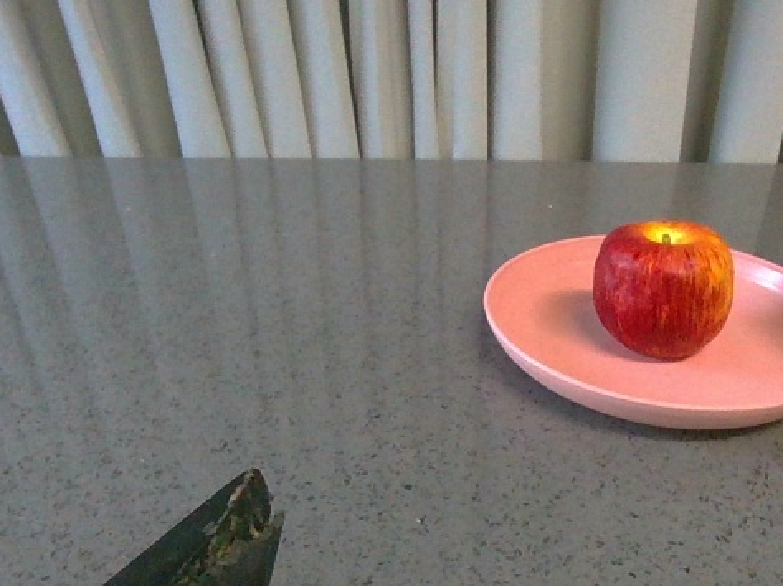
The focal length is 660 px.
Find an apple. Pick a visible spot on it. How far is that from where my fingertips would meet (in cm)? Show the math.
Where the fingertips would meet: pixel (531, 478), depth ≈ 10.2 cm
Apple: pixel (663, 281), depth ≈ 31.1 cm
Ahead = object depth - fingertip depth = 31.1 - 10.2 = 20.9 cm
Right of the fingertips ≈ 8.1 cm
Down from the fingertips ≈ -4.9 cm
Total distance = √(ahead² + right² + down²) = √(20.9² + 8.1² + (-4.9)²) = 22.9 cm
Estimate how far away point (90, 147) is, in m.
0.735
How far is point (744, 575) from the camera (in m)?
0.232
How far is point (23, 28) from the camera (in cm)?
65.9
